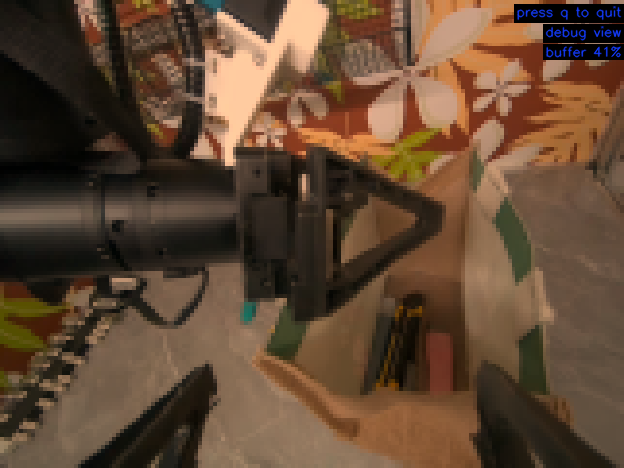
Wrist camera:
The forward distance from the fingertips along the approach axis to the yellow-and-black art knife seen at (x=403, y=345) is 198 millimeters.
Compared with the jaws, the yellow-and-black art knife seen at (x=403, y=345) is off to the right.
